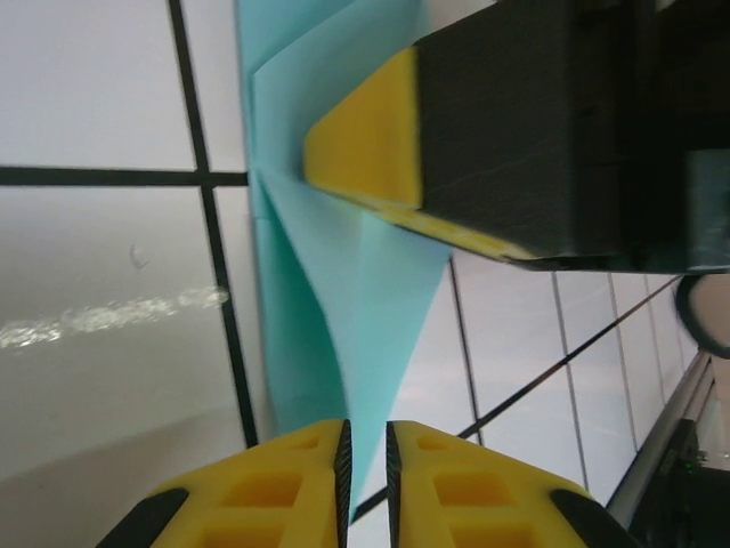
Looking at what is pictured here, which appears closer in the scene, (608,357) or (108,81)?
(108,81)

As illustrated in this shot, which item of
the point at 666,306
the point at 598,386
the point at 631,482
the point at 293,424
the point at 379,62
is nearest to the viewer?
the point at 293,424

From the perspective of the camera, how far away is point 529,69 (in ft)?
0.300

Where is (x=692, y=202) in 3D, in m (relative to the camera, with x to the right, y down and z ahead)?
(0.063, -0.014, 0.085)

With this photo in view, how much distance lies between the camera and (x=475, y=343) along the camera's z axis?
18.9 centimetres

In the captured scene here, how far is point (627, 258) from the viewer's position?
106 millimetres

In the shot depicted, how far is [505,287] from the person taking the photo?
21.3 cm

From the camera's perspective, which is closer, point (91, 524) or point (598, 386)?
point (91, 524)

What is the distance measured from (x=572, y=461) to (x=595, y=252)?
7.68 inches

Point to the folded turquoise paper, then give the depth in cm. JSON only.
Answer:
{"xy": [342, 297], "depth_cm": 13.9}

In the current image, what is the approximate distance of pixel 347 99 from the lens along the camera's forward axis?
4.24 inches

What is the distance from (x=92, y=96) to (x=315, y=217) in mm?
62

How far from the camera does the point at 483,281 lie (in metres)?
0.198

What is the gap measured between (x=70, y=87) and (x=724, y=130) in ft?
0.416

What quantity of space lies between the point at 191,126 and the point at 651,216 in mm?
107

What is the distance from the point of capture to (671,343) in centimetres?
44.5

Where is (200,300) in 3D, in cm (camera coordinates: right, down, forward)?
(-3.8, 0.6, 10.6)

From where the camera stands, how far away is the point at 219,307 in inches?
4.32
